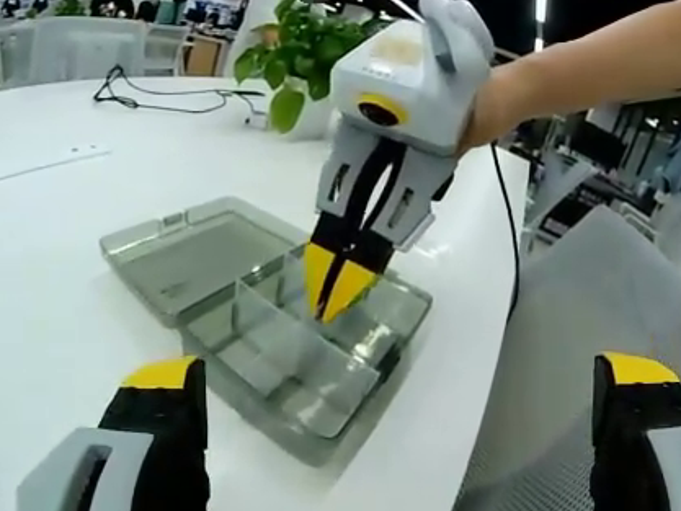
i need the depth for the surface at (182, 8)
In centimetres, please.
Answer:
262.5 centimetres
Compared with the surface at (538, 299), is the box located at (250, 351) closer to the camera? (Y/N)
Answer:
Y
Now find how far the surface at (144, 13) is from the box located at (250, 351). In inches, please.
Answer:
160.2 inches
